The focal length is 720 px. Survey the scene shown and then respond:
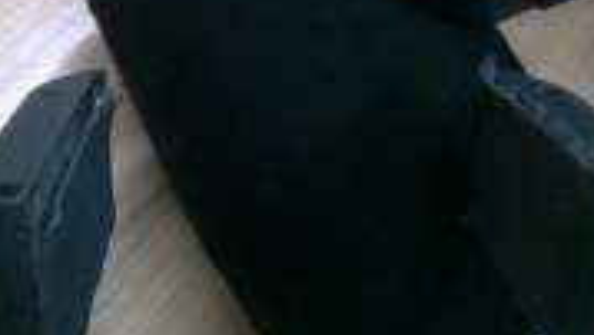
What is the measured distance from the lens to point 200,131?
0.385ft

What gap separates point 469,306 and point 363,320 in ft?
0.055

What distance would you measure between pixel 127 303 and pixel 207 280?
15 millimetres

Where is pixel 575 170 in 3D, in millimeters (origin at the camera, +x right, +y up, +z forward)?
(26, 0, 71)

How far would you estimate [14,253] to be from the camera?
72 mm

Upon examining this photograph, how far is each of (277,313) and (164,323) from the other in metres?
0.022

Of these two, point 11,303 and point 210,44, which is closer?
point 11,303

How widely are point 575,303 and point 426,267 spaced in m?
0.046

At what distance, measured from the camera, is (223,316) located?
0.133 m

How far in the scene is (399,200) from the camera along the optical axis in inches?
4.37

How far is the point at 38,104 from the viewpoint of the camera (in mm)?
90

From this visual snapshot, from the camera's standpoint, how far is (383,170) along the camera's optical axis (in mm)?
112

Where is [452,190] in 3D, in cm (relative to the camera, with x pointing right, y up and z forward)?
(2.2, -0.3, 10.8)

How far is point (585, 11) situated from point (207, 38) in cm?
13.1

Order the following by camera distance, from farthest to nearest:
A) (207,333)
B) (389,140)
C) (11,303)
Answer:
1. (207,333)
2. (389,140)
3. (11,303)

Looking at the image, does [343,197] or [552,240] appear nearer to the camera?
[552,240]

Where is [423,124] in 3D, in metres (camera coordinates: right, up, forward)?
(0.019, 0.007, 0.111)

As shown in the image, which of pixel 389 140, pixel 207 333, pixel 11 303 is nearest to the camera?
pixel 11 303

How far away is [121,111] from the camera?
13.9cm

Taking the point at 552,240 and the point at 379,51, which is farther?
the point at 379,51

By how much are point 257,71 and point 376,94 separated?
19 millimetres

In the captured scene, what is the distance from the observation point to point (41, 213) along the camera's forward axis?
7.4cm

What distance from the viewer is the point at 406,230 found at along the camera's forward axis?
11.4 centimetres
